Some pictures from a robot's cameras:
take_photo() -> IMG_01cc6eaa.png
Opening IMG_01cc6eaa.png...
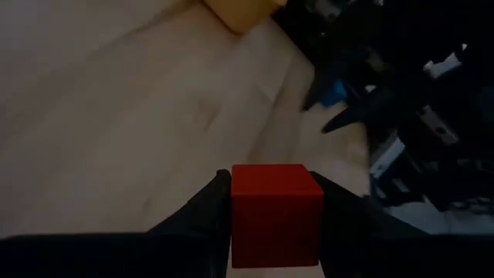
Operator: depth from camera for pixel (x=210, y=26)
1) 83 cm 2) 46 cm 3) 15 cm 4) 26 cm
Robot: 4) 26 cm
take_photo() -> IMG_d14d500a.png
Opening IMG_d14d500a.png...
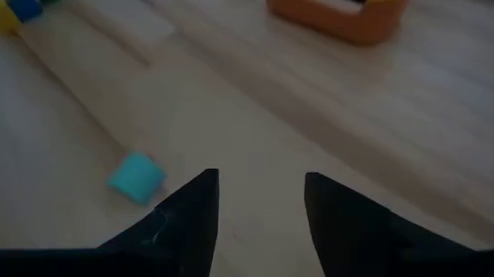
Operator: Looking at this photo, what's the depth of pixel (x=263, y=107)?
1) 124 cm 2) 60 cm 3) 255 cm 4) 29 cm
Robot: 4) 29 cm
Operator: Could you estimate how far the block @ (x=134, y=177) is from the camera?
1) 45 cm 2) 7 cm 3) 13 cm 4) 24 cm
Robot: 4) 24 cm
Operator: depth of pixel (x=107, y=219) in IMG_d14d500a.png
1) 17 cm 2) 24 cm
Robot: 2) 24 cm
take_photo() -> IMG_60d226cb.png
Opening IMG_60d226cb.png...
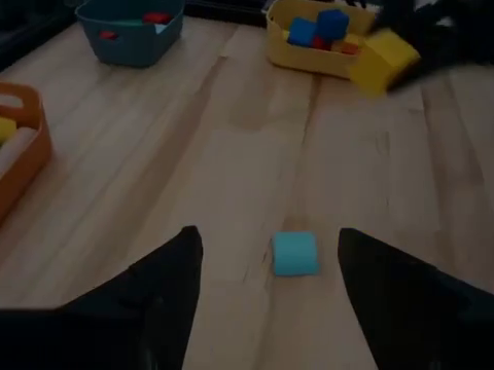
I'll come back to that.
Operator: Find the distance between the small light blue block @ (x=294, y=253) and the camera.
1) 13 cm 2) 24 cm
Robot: 2) 24 cm
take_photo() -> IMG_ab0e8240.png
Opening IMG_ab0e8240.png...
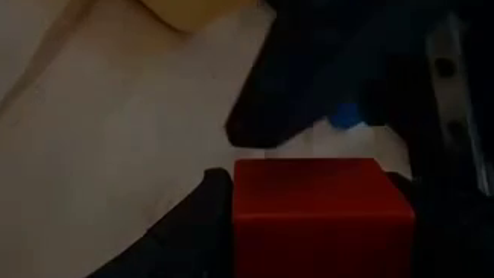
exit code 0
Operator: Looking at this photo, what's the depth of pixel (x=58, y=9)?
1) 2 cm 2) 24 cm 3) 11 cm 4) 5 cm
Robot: 2) 24 cm
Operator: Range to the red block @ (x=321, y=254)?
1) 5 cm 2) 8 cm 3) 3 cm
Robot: 2) 8 cm
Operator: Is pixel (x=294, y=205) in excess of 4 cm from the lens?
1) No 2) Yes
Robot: 2) Yes
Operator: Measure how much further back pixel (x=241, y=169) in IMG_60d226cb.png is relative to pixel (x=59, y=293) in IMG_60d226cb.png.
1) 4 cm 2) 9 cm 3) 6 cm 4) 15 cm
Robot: 2) 9 cm
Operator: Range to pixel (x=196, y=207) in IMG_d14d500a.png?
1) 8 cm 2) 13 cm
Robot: 1) 8 cm
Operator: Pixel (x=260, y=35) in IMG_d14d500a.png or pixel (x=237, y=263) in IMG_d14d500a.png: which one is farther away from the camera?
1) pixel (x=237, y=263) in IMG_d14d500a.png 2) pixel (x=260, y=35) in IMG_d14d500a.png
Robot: 2) pixel (x=260, y=35) in IMG_d14d500a.png
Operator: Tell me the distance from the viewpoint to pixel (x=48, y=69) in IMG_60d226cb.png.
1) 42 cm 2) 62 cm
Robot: 1) 42 cm
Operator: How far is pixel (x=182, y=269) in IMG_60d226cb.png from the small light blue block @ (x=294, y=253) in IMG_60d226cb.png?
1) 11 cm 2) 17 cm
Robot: 2) 17 cm
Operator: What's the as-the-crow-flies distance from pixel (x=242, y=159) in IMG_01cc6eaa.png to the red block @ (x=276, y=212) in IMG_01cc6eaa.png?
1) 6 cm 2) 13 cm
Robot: 2) 13 cm
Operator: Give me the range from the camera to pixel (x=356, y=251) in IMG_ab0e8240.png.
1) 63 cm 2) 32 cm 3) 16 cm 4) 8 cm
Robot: 4) 8 cm
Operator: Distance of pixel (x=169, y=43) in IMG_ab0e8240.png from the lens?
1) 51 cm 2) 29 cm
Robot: 2) 29 cm
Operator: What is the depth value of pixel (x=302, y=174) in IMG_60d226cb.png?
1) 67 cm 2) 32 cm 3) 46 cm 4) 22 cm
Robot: 2) 32 cm
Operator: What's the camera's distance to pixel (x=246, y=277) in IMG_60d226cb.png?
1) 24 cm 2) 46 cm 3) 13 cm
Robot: 1) 24 cm
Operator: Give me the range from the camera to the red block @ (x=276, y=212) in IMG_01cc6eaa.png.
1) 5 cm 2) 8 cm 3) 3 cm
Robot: 2) 8 cm
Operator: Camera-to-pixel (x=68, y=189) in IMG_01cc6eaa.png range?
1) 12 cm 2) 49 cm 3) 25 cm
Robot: 1) 12 cm
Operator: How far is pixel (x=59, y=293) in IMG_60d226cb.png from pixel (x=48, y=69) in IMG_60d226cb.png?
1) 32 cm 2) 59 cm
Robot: 1) 32 cm
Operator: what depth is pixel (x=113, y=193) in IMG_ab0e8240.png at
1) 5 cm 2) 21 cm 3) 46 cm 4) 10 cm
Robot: 2) 21 cm
